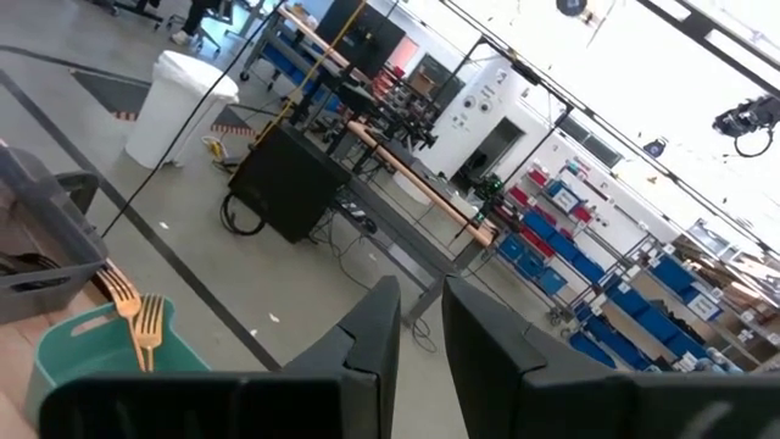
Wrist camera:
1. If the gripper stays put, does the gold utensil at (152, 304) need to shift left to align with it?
no
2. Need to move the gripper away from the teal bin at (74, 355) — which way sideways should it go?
right
